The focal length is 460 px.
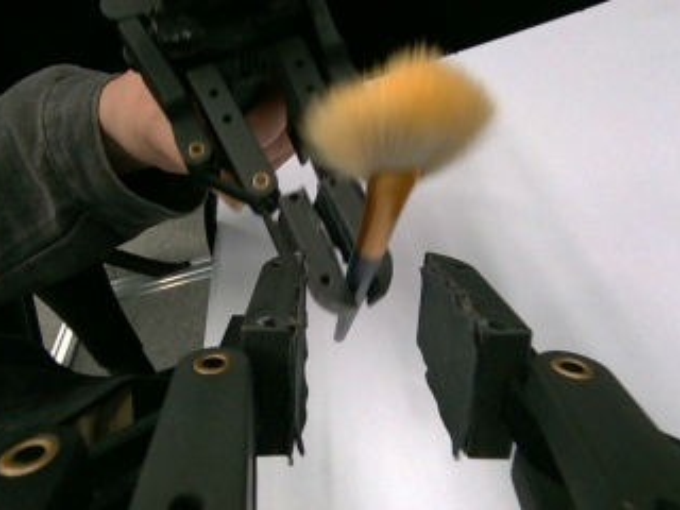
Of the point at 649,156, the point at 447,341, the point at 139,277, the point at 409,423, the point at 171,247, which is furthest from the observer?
the point at 171,247

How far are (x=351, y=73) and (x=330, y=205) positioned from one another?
50 millimetres

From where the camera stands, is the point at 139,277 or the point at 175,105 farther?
the point at 139,277

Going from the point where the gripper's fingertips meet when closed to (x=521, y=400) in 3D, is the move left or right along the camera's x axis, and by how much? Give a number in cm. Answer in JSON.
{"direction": "right", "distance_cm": 2.5}

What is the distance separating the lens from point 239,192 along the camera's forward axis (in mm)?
149

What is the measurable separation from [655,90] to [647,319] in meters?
0.211

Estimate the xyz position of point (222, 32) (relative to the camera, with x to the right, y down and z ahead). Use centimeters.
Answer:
(-4.0, -7.5, 15.3)

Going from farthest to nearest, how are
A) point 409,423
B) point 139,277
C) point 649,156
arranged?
point 139,277, point 649,156, point 409,423

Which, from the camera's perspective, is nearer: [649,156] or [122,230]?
[122,230]

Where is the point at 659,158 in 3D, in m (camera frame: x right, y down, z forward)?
(0.208, -0.063, 0.309)

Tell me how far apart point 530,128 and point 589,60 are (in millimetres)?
102

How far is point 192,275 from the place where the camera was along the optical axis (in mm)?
1310

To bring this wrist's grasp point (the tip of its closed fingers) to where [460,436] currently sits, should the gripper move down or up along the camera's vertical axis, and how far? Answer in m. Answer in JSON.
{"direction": "down", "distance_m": 0.027}

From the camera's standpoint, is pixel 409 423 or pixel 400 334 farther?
pixel 400 334

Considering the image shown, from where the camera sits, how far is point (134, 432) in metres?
0.065

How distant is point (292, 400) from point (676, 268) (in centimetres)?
25.6

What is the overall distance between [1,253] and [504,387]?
0.307 m

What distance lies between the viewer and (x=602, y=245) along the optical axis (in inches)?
10.86

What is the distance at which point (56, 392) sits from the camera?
1.193 feet

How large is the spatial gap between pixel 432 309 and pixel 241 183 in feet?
0.259

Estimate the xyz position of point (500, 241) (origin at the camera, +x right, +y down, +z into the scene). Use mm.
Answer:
(102, -9, 300)

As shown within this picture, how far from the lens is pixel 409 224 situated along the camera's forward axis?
332 mm

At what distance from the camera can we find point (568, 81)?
0.392m

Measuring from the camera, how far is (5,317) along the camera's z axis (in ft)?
1.311

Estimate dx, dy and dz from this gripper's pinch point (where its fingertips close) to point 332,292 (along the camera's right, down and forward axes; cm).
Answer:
(-0.6, 0.4, 2.3)

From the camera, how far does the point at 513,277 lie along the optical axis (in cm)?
27.9

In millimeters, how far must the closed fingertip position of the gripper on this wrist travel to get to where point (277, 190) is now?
50
